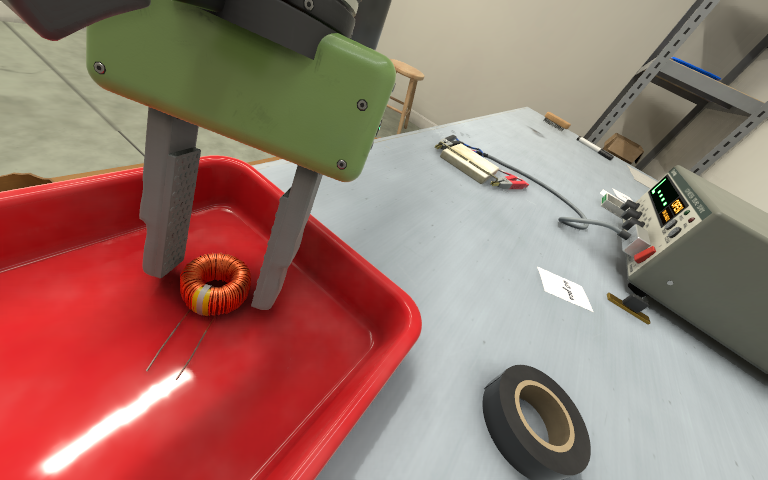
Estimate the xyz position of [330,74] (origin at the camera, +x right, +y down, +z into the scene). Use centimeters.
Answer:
(-2.0, -6.2, 11.6)

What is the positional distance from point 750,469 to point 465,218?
0.31 metres

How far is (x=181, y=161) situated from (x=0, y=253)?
4.08 inches

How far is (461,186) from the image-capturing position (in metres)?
0.44

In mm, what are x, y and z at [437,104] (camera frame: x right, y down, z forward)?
(460, -1166, 2677)

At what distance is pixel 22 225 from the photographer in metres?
0.16

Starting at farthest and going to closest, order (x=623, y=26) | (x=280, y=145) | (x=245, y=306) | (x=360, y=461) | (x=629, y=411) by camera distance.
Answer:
(x=623, y=26) → (x=629, y=411) → (x=245, y=306) → (x=360, y=461) → (x=280, y=145)

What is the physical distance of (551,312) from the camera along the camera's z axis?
304 mm

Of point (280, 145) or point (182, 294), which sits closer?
point (280, 145)

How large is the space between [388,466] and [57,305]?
0.597 ft

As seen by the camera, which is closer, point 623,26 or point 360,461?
point 360,461

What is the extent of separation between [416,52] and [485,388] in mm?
2938

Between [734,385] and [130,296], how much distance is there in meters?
0.55

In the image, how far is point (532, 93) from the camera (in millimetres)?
2271

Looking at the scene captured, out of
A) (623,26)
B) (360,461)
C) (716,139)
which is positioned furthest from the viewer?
(623,26)

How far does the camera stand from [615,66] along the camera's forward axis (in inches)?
77.76

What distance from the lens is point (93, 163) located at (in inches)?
44.79

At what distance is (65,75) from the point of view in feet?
4.77

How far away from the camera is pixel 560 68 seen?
2.13m

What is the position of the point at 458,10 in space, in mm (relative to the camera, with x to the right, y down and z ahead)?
(559, -1723, 2335)

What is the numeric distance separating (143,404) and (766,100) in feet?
6.33

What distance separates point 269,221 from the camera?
232mm

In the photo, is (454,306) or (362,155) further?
(454,306)
